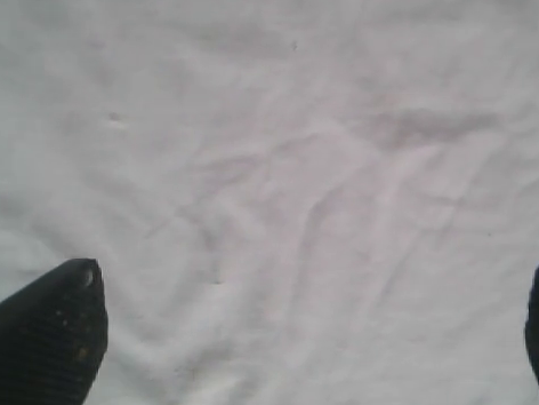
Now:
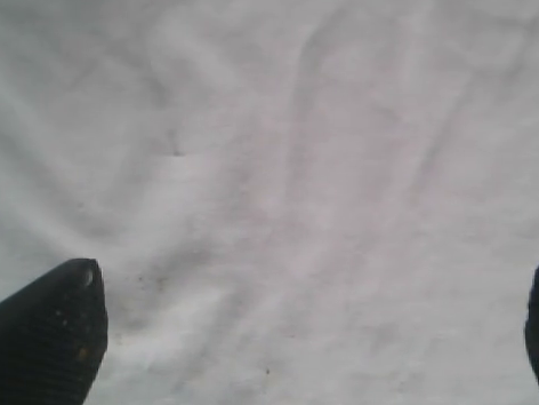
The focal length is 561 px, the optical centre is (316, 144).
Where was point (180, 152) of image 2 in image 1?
[219, 281]
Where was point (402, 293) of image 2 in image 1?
[365, 378]
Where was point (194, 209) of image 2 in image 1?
[223, 320]
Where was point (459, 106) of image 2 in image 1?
[411, 252]
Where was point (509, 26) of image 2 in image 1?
[445, 202]
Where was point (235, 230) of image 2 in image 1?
[251, 334]
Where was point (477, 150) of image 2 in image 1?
[421, 280]
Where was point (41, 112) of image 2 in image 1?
[122, 253]
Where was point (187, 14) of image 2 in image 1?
[234, 189]
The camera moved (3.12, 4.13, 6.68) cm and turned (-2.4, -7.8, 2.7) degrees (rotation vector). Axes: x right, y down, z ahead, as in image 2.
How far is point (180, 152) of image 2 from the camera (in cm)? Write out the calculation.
Match in image 1: (219, 281)
Lens distortion: small
Corrected for the turn = (219, 281) rotated by (2.4, 7.8, -2.7) degrees = (303, 257)
Disparity in x = 303 − 180 = 123 px
Pixels from centre = 303 − 316 = -13 px
Depth = (focal length × move right − pixels from centre × move ahead) / disparity = (561 × 3.12 − (-13) × 6.68) / 123 = (1750.32 − (-86.84)) / 123 = 1837.16 / 123 = 14.9 cm
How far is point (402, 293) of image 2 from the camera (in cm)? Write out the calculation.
Match in image 1: (365, 378)
Lens distortion: small
Corrected for the turn = (365, 378) rotated by (2.4, 7.8, -2.7) degrees = (452, 351)
Disparity in y = 351 − 293 = 58 px
Pixels from centre = 351 − 144 = 207 px
Depth = (focal length × move down − pixels from centre × move ahead) / disparity = (561 × 4.13 − 207 × 6.68) / 58 = (2316.93 − 1382.76) / 58 = 934.17 / 58 = 16.1 cm
